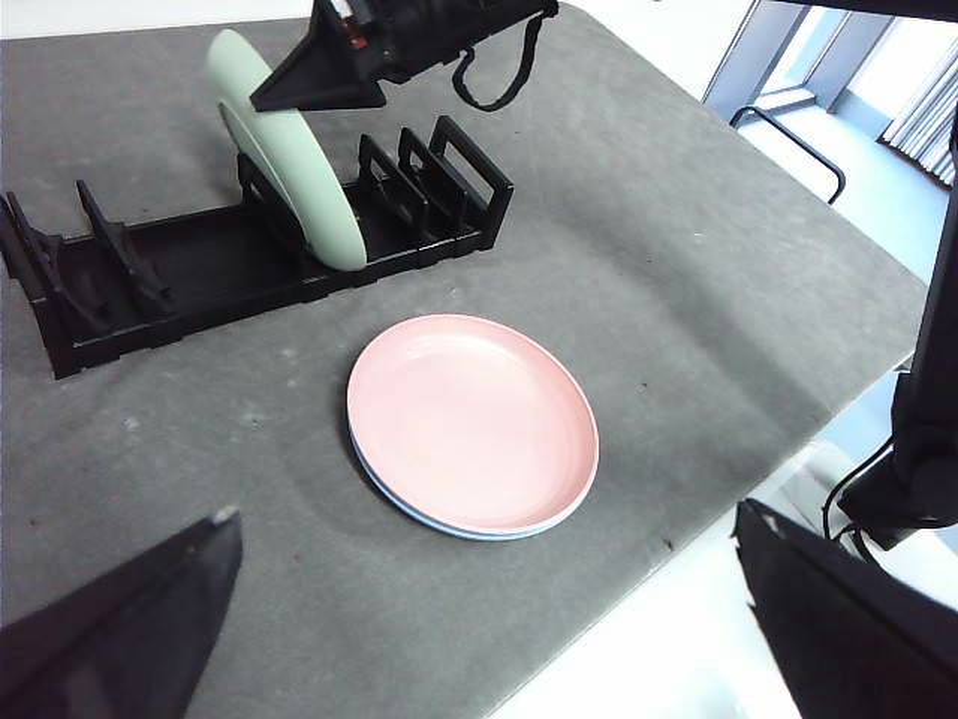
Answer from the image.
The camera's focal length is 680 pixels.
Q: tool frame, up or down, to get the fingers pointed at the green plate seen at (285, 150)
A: Up
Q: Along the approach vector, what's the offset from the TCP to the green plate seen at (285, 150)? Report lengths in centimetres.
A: 37 centimetres
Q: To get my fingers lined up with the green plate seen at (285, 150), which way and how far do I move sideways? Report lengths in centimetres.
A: Left: 14 centimetres
